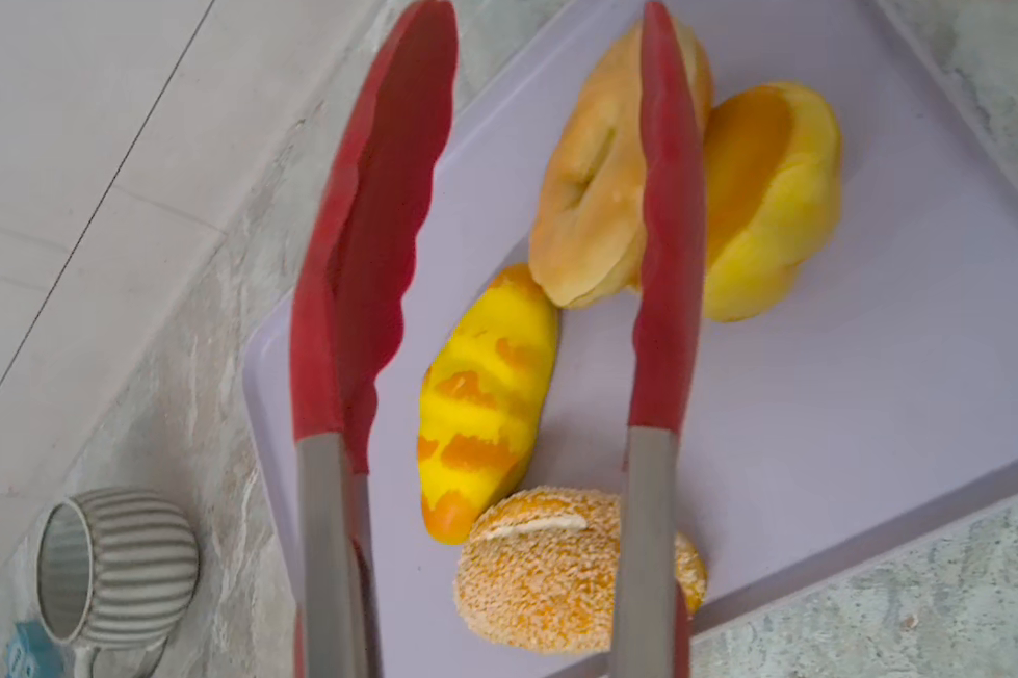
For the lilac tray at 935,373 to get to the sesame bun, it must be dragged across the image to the left.
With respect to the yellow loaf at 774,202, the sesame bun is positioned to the left in the frame.
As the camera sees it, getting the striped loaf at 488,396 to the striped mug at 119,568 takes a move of 0.23 m to the left, 0.09 m down and 0.12 m forward.
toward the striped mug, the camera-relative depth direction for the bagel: farther
